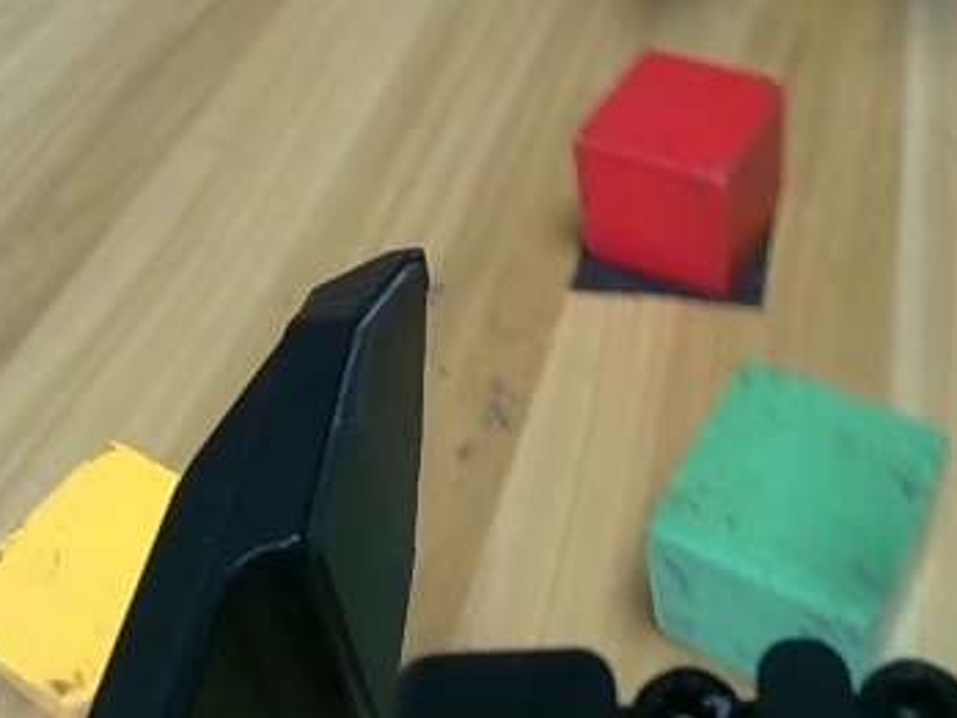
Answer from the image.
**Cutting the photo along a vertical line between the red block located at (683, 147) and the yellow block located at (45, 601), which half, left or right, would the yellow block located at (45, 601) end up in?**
left

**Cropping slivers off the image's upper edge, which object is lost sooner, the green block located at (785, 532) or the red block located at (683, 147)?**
the red block

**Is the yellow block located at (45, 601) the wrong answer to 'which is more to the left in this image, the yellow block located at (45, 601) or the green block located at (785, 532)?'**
no

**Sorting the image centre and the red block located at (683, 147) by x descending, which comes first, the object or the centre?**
the object

